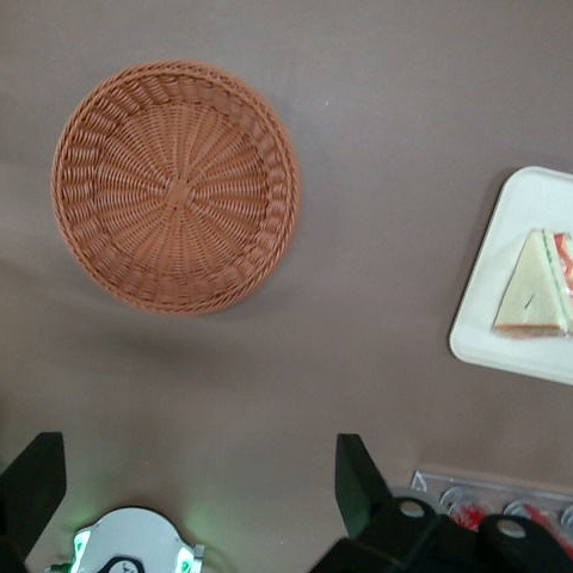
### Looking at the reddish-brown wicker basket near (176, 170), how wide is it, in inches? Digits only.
11.4

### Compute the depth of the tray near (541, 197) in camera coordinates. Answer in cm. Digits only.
58.4

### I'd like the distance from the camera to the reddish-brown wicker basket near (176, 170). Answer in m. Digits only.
0.577

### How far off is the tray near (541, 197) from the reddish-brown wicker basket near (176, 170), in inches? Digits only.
18.2

